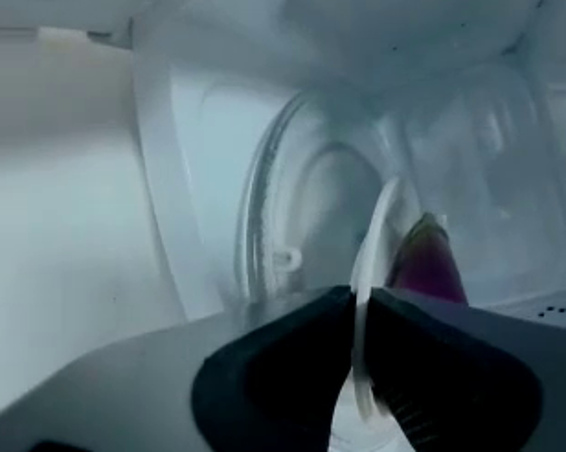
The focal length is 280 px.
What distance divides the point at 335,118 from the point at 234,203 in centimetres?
11.0

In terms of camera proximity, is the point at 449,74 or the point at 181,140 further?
the point at 449,74

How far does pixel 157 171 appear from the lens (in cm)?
11.3

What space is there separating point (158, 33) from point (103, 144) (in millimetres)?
50

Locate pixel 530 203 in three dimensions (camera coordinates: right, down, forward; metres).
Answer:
(0.256, -0.010, 0.220)

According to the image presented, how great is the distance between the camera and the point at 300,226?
145 millimetres

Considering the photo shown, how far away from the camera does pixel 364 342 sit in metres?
0.105

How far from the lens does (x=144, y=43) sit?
0.319 ft

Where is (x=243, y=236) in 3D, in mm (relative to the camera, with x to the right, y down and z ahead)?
(-16, 4, 118)

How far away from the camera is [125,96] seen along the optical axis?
0.115m

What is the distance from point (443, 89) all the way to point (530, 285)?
250 mm

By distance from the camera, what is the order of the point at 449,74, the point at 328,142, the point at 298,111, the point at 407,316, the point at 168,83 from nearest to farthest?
the point at 407,316, the point at 168,83, the point at 298,111, the point at 328,142, the point at 449,74

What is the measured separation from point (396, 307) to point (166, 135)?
0.104m

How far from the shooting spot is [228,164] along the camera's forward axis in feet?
0.374

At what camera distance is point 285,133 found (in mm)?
137

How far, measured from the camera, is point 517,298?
10.08 inches

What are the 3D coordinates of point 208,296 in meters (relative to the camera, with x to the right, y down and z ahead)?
(-0.030, 0.029, 0.116)

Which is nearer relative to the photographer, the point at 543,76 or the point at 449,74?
the point at 543,76

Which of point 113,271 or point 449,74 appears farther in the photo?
point 449,74

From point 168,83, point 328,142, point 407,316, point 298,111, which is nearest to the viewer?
point 407,316

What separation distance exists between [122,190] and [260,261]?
2.57 inches

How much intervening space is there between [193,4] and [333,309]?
11.8 centimetres

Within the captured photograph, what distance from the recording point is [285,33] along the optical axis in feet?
0.367
